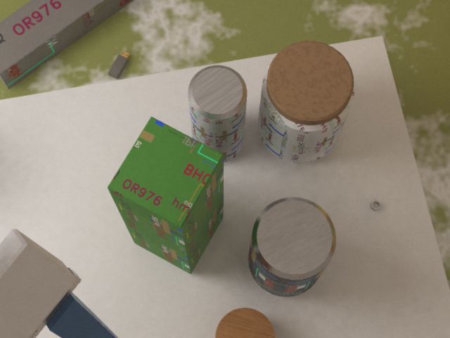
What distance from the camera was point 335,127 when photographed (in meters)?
0.764

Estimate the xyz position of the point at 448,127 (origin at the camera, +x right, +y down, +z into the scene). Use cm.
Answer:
(23.6, -4.3, 86.2)

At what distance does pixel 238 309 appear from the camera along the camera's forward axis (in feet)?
2.527

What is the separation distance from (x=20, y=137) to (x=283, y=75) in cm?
29.4

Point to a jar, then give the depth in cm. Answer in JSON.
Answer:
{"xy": [305, 101], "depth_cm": 73.8}

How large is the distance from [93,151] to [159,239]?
0.565 ft

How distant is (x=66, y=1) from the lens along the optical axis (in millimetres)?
859

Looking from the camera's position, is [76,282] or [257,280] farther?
[257,280]

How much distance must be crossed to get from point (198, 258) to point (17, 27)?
305mm

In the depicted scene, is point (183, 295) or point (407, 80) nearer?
point (183, 295)

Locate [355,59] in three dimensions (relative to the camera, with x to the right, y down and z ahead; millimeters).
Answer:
(141, -118, 883)

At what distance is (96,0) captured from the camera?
859 millimetres

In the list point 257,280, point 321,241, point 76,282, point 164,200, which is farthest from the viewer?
point 257,280

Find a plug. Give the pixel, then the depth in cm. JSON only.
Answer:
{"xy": [119, 65], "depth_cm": 87.3}

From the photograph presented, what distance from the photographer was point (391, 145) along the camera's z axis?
2.804ft

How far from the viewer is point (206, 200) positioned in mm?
666

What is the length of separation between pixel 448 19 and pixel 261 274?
0.369 m

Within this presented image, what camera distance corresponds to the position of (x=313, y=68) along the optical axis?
0.748m

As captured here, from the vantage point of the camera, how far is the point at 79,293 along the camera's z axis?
0.808 meters
